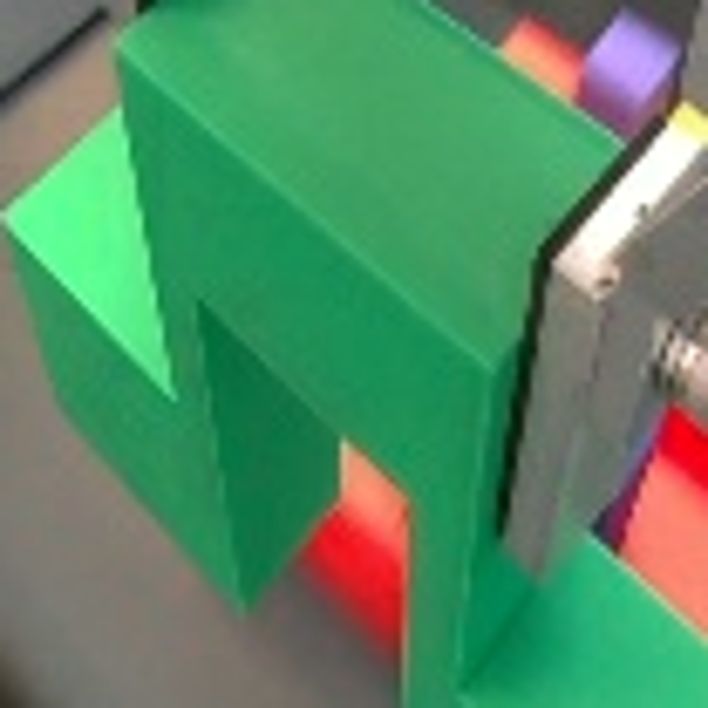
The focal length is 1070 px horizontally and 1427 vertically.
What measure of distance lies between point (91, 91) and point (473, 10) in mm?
226

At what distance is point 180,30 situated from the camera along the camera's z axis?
0.460 ft

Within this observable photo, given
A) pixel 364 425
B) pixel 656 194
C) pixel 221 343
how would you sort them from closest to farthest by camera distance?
pixel 656 194
pixel 364 425
pixel 221 343

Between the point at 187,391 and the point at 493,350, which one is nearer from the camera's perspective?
the point at 493,350

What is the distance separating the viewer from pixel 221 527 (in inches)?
7.62

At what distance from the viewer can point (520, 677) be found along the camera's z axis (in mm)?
156

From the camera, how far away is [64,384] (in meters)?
0.23

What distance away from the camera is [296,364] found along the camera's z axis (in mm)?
142

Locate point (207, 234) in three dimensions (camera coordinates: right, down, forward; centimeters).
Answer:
(-2.0, -1.2, 14.4)

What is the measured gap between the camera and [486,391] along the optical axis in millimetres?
114

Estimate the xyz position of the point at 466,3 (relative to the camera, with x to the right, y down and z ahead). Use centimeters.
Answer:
(6.6, -15.4, 65.9)

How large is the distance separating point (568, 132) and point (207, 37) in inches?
1.82

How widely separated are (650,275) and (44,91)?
21.58 inches

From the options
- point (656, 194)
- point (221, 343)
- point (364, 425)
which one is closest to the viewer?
point (656, 194)

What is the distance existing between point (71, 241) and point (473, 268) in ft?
0.35

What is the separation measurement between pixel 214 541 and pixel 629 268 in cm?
11.3

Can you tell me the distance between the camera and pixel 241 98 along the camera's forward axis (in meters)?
0.13

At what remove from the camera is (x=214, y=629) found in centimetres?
44.4

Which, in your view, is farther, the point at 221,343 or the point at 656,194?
the point at 221,343

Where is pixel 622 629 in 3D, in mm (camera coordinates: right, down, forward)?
(41, 32, 161)

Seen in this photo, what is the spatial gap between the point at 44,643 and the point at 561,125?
362mm

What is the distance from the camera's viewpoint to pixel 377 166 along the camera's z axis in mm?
127

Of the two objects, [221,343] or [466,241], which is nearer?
[466,241]
